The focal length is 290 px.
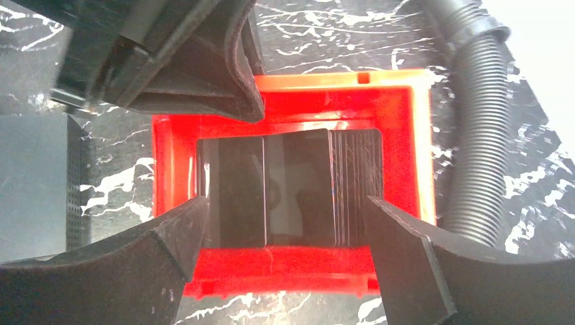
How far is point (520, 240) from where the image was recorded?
1.084 ft

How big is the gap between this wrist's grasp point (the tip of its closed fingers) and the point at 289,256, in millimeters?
59

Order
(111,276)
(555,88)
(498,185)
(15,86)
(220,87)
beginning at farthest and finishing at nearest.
1. (555,88)
2. (498,185)
3. (15,86)
4. (220,87)
5. (111,276)

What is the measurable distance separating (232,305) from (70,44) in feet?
0.683

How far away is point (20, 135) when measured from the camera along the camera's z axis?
0.656 ft

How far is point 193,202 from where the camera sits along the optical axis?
0.130m

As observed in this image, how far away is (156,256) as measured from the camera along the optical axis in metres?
0.093

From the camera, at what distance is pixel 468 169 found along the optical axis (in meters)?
0.293

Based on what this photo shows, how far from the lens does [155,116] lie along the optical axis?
7.12 inches

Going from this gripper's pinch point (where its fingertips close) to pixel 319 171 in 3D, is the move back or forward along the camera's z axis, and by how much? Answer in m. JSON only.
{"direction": "forward", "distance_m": 0.061}

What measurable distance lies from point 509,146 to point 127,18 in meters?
0.431

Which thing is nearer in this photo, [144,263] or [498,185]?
[144,263]

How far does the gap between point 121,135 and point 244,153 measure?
0.112 m

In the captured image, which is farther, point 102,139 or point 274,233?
point 102,139

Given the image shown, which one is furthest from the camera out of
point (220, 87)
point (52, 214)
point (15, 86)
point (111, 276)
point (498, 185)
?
point (498, 185)

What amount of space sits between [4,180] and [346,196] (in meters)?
0.229

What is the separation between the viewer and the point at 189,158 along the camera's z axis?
0.668 feet

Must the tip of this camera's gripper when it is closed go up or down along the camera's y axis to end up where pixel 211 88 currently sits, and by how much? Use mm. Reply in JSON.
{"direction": "up", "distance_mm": 56}

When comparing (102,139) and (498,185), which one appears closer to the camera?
(102,139)

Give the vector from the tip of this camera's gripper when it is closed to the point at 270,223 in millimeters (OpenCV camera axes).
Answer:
(-11, 23, 64)

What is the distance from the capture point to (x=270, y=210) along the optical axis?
213mm

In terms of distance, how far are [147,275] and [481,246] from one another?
0.314 ft

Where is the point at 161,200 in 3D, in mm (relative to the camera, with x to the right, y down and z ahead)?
(-77, 22, 179)

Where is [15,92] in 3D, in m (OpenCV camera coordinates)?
(-0.214, -0.058, 0.229)

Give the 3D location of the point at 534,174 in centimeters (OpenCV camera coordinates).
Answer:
(30.9, 1.1, 36.4)

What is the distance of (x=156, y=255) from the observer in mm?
93

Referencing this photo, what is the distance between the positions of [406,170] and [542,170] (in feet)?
1.063
